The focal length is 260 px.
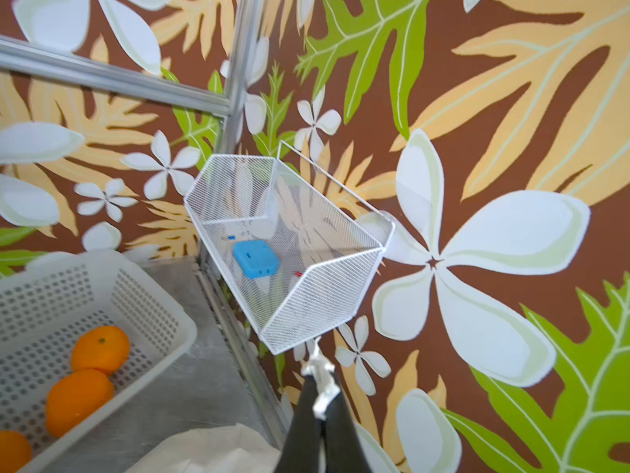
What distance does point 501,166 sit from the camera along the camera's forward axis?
217 millimetres

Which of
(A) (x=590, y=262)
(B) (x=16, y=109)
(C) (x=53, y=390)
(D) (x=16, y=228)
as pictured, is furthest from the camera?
(D) (x=16, y=228)

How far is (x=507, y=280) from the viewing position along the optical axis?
8.71 inches

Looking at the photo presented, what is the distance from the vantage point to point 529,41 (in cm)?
19.7

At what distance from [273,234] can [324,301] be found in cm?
21.6

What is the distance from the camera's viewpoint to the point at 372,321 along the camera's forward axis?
340mm

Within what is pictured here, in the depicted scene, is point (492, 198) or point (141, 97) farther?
point (141, 97)

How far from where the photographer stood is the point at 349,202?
1.146ft

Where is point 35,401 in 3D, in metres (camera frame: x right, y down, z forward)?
(-0.406, 0.223, 0.391)

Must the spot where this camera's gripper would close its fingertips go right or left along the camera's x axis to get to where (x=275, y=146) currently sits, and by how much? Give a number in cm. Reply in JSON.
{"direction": "left", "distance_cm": 7.2}

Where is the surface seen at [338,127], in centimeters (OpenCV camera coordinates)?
(3.1, -13.5, 35.5)

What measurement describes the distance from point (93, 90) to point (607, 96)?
24.59 inches

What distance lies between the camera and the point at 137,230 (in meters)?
0.617

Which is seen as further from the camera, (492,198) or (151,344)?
(151,344)

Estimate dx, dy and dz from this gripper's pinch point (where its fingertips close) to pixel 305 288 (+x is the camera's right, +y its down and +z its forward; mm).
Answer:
(-11, -4, 157)

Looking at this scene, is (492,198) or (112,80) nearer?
(492,198)

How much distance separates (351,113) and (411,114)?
0.086 m

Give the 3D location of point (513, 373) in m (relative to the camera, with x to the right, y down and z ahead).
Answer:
(0.170, 0.110, 0.225)

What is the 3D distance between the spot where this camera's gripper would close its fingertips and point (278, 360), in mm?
481

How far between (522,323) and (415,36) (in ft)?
0.879

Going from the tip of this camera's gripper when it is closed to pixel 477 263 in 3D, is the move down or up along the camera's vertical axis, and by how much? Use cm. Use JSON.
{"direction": "up", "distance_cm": 2.7}

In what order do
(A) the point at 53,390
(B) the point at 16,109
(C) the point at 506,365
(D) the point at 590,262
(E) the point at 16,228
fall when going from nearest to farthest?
1. (D) the point at 590,262
2. (C) the point at 506,365
3. (A) the point at 53,390
4. (B) the point at 16,109
5. (E) the point at 16,228

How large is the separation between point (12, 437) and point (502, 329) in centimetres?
55.8

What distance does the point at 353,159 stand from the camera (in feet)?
1.112

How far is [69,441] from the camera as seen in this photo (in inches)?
11.86

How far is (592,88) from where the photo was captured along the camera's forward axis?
0.175m

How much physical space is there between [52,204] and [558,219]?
2.393ft
